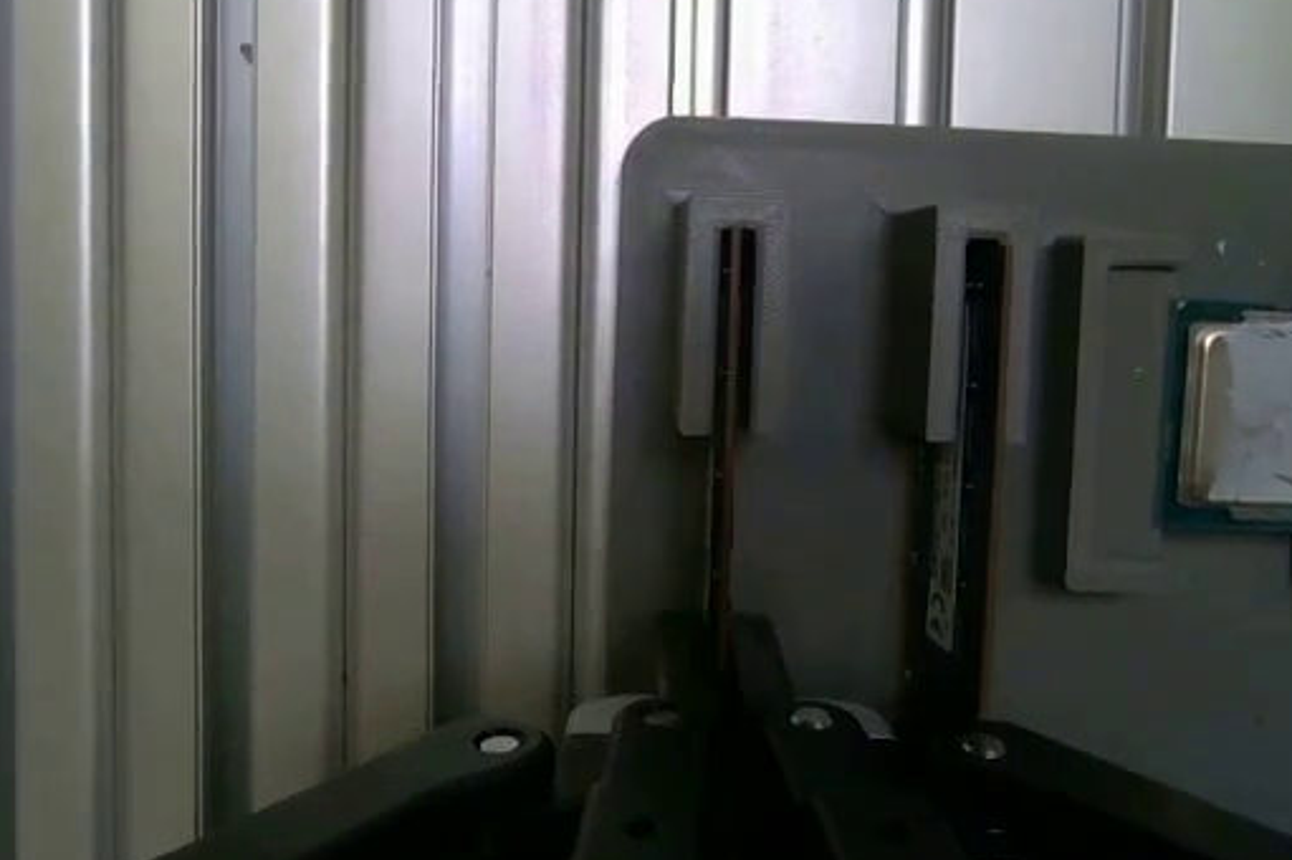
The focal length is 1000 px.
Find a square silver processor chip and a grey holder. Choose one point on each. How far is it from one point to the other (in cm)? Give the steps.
Square silver processor chip: pixel (1275, 416), depth ≈ 15.7 cm
Grey holder: pixel (845, 188), depth ≈ 16.2 cm
Difference in the image plane ≈ 7.6 cm
Depth difference = 16.2 − 15.7 = 0.5 cm
Total distance = √(difference in the image plane² + depth difference²) = √(7.6² + 0.5²) = 7.6 cm
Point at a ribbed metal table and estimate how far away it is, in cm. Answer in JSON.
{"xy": [216, 226], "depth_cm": 16.7}
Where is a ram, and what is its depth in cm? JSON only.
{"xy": [726, 380], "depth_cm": 15.6}
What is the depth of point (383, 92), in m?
0.167
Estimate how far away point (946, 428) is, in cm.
14.4
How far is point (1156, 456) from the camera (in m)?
0.158
